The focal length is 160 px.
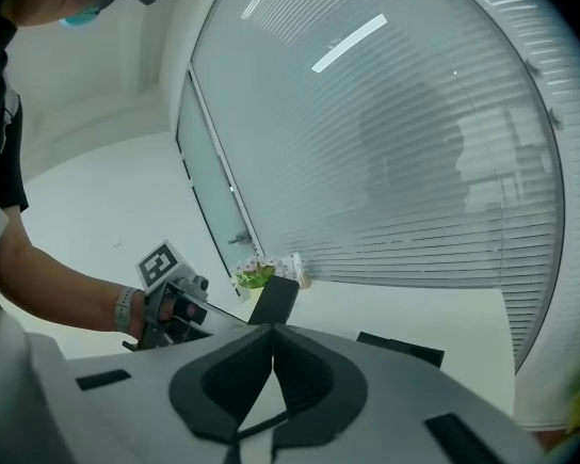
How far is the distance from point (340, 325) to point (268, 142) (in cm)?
62.7

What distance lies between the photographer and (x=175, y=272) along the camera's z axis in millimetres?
184

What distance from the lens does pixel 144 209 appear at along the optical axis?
116.0 centimetres

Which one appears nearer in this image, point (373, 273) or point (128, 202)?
point (373, 273)

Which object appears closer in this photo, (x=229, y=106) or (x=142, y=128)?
(x=229, y=106)

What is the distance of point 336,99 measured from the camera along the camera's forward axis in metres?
0.34

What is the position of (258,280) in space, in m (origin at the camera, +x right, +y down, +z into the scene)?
(-0.109, 0.169, 0.540)

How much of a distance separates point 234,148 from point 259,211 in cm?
34.2

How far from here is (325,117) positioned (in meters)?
0.39

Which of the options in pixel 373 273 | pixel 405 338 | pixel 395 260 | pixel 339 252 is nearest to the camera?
pixel 405 338

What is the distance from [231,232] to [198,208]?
698 mm

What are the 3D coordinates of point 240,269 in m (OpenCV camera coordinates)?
(-0.182, 0.138, 0.566)

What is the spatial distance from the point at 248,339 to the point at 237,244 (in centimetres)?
106.6

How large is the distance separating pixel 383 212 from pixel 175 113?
182.2 centimetres

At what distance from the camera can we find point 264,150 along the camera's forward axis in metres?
0.58

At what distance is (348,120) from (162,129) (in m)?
2.01

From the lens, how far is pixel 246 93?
0.52 m

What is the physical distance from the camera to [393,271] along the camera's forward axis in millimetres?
397

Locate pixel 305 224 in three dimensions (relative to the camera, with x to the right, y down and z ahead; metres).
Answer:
(0.056, -0.027, 0.578)

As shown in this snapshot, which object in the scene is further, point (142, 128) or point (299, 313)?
point (142, 128)

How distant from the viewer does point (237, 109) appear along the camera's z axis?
0.60m

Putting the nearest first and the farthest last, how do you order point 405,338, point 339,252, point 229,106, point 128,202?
1. point 405,338
2. point 339,252
3. point 229,106
4. point 128,202

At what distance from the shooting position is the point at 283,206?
0.63 meters
